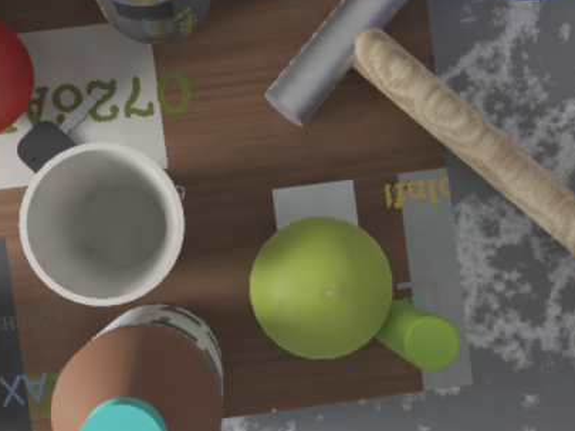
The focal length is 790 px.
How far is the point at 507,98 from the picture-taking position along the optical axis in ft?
1.499

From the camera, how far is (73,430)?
0.295 metres

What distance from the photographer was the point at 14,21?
43.4 centimetres

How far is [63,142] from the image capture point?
0.431 m

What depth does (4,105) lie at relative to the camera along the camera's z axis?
0.390 meters

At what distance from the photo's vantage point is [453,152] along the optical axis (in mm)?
443

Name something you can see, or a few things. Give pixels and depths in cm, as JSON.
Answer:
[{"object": "cylinder", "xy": [419, 336], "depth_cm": 36.1}, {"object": "key", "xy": [53, 135], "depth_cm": 43.1}]

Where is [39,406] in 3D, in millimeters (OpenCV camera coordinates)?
(-139, 106, 431)

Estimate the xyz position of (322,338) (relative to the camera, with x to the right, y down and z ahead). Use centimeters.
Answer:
(1.7, 6.0, 38.2)

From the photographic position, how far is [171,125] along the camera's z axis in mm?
440

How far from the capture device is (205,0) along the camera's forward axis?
41.4 centimetres

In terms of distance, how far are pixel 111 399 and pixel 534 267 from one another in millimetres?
271
